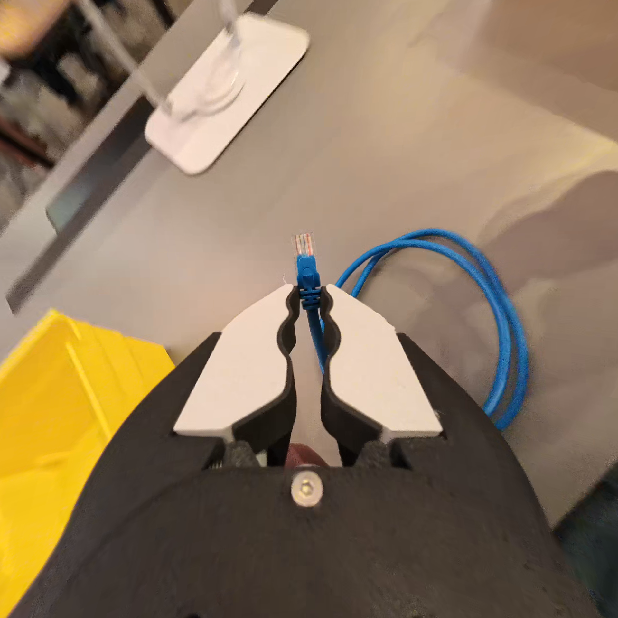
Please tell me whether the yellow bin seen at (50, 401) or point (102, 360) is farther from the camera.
The yellow bin seen at (50, 401).
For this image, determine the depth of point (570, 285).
Approx. 7in.
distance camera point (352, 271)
Approx. 9in.
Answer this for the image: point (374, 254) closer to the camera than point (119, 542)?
No.
